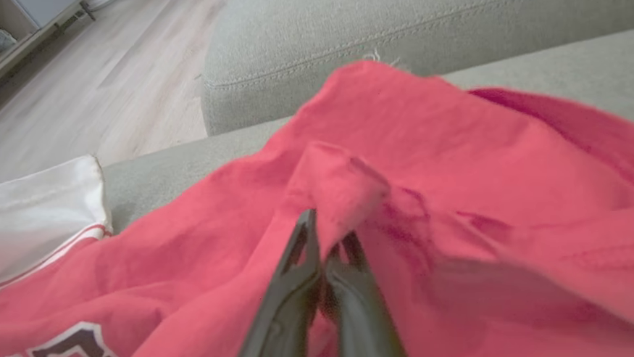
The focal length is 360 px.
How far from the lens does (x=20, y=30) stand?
209.1cm

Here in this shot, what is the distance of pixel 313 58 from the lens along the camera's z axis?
36.6cm

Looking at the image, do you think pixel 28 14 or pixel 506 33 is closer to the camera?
pixel 506 33

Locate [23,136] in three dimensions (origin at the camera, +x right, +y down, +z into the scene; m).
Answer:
(-1.216, -0.176, 1.463)

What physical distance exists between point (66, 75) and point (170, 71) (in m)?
0.855

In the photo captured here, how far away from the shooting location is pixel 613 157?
4.64 inches

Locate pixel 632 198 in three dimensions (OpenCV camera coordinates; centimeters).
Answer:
(9.9, 0.6, 10.9)

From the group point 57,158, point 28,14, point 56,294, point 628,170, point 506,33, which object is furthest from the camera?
point 28,14

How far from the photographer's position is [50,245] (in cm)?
18.6

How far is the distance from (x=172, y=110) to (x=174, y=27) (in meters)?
0.832

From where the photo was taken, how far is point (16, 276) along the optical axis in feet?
0.582

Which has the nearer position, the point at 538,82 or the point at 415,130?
the point at 415,130

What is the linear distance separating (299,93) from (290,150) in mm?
233

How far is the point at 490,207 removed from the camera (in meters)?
0.120

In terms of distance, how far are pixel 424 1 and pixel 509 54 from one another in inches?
3.69

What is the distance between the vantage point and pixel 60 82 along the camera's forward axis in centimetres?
178.6

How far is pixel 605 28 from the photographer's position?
0.320m

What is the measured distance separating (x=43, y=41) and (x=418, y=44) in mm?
3089

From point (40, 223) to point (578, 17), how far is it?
1.437ft

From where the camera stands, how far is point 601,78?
0.535 feet

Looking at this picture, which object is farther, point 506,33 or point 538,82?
point 506,33

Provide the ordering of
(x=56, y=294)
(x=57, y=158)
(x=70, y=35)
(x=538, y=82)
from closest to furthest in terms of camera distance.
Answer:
1. (x=56, y=294)
2. (x=538, y=82)
3. (x=57, y=158)
4. (x=70, y=35)

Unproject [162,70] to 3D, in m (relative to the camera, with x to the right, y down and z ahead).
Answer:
(-0.607, -0.426, 1.419)
